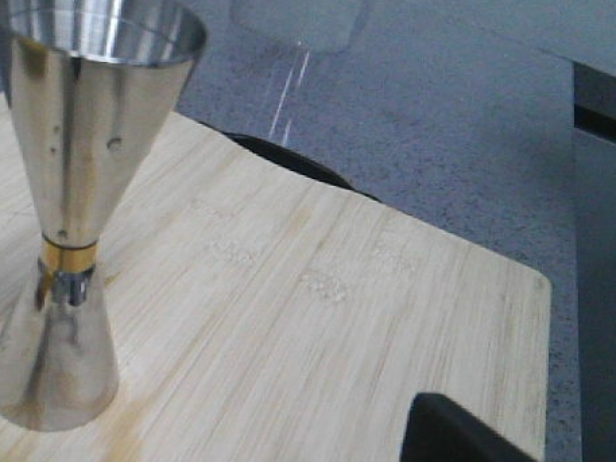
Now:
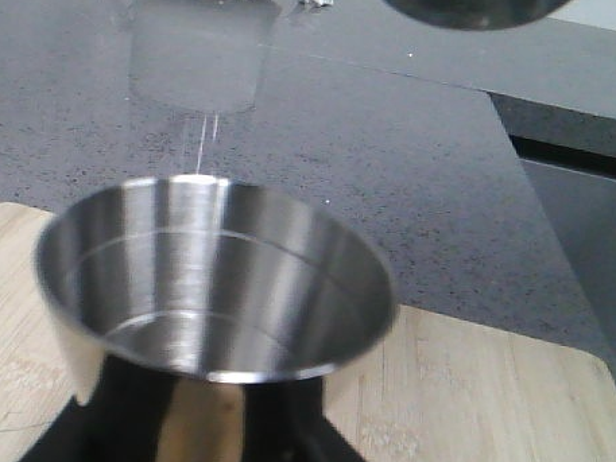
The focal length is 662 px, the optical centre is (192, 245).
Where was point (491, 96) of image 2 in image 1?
[575, 66]
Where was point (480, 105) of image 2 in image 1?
[558, 72]
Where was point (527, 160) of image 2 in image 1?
[598, 135]
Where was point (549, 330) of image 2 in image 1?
[522, 258]
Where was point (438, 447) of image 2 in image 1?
[363, 301]
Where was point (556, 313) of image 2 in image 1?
[537, 247]
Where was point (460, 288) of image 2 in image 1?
[453, 212]
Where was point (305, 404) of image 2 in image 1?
on the gripper
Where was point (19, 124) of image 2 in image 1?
hidden
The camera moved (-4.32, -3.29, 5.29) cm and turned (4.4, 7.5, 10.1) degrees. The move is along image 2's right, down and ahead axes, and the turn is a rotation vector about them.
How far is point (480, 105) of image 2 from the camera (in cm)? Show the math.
Same point in image 1: (558, 72)
Lens distortion: small
With the camera's turn undone = (558, 72) rotated by (-4.4, -7.5, -10.1) degrees = (418, 84)
Parallax in x = 418 - 480 = -62 px
Pixels from centre = 418 - 192 = 226 px
Depth = (focal length * move right - pixels from centre * move ahead) / parallax = (662 * (-4.32) - 226 * 5.29) / (-62) = (-2859.84 - 1195.54) / (-62) = -4055.38 / (-62) = 65.4 cm
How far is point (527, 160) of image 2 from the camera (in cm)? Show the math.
Same point in image 1: (598, 135)
Lens distortion: small
With the camera's turn undone = (598, 135) rotated by (-4.4, -7.5, -10.1) degrees = (464, 135)
Parallax in x = 464 - 527 = -63 px
Pixels from centre = 464 - 192 = 272 px
Depth = (focal length * move right - pixels from centre * move ahead) / parallax = (662 * (-4.32) - 272 * 5.29) / (-63) = (-2859.84 - 1438.88) / (-63) = -4298.72 / (-63) = 68.2 cm
